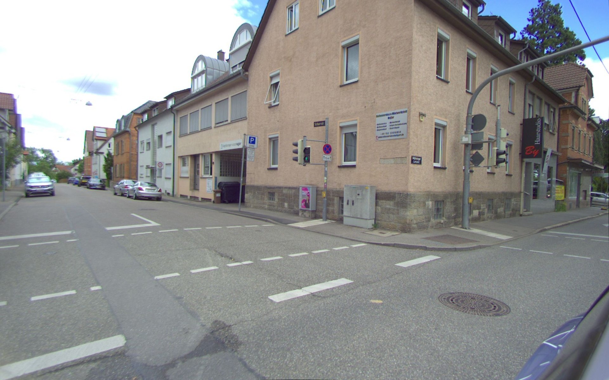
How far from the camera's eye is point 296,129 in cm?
1412

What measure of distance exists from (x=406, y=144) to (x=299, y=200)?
520 cm

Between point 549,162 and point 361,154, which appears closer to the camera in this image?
point 361,154

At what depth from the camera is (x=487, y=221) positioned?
1315 cm

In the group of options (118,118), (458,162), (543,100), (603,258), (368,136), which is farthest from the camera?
(118,118)

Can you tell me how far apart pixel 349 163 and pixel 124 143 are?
134ft

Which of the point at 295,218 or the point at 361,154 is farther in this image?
the point at 295,218

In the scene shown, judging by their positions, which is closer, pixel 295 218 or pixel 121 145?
pixel 295 218

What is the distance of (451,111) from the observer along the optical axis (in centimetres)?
1140

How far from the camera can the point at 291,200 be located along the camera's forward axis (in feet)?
47.0

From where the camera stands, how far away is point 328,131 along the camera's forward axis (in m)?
12.5

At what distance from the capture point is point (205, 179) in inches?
898

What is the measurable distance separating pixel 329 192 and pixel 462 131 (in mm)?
5560

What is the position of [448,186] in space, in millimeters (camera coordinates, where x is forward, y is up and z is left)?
(11438, -17, -5378)

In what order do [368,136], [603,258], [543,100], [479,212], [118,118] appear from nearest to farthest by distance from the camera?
[603,258], [368,136], [479,212], [543,100], [118,118]

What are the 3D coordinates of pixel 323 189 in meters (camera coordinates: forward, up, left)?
(12.71, -0.11, -0.93)

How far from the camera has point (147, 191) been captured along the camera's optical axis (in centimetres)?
2195

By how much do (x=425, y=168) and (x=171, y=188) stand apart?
2329cm

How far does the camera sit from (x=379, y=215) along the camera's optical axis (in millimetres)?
10639

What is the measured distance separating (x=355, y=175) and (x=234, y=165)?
13.1 meters

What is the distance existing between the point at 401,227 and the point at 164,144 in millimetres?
25646

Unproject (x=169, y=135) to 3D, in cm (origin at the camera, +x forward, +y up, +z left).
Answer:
(2846, 446, 1179)

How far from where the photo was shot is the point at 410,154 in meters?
9.86
